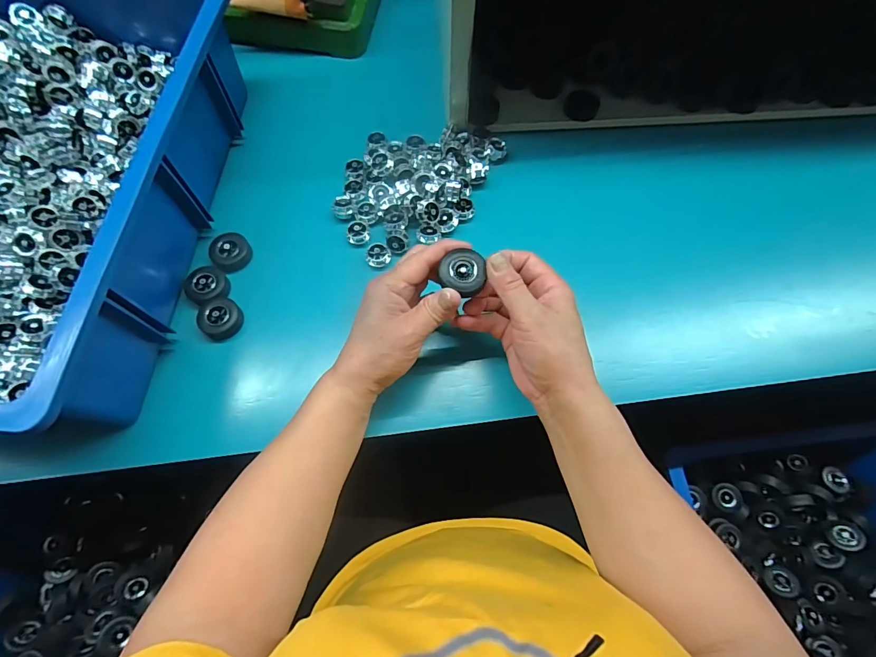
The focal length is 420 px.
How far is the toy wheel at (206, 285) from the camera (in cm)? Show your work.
Endpoints: (184, 292), (227, 277)
Actual size ≈ 4.4 cm
Size in the image = √((227 - 184)² + (292 - 277)²) = 46 px
Depth = focal length × actual size / size in the image = 420 × 4.4 / 46 = 40.2 cm
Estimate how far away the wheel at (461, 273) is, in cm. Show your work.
Endpoints: (437, 273), (486, 273)
Actual size ≈ 3.9 cm
Size in the image = 486 - 437 = 49 px
Depth = focal length × actual size / size in the image = 420 × 3.9 / 49 = 33.4 cm
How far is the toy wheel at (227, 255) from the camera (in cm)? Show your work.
Endpoints: (208, 252), (252, 252)
Actual size ≈ 4.5 cm
Size in the image = 252 - 208 = 44 px
Depth = focal length × actual size / size in the image = 420 × 4.5 / 44 = 43.0 cm
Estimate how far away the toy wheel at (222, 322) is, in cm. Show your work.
Endpoints: (196, 319), (243, 319)
Actual size ≈ 4.4 cm
Size in the image = 243 - 196 = 47 px
Depth = focal length × actual size / size in the image = 420 × 4.4 / 47 = 39.3 cm
